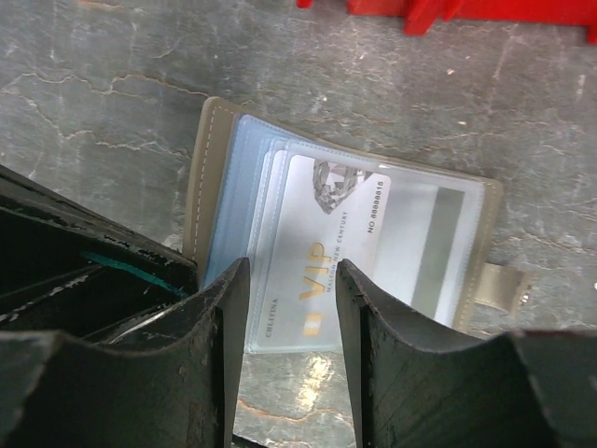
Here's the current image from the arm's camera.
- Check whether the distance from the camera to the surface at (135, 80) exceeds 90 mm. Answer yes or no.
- Yes
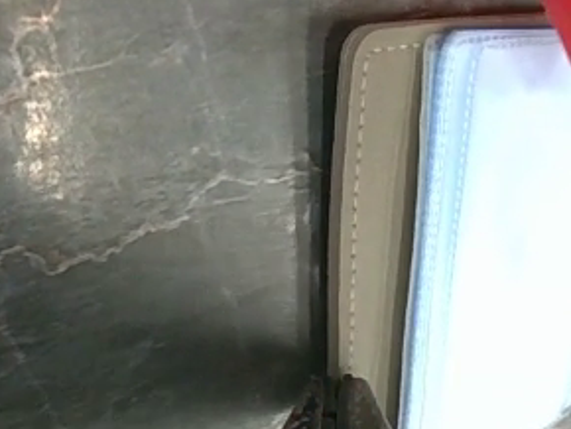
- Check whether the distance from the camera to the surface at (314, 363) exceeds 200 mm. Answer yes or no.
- No
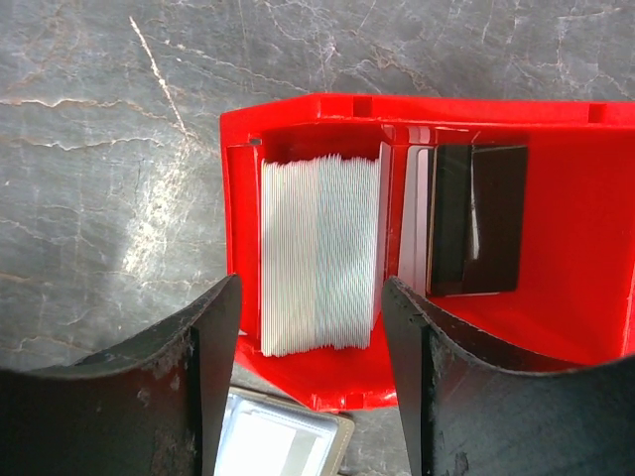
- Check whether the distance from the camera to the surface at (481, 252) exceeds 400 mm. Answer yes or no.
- No
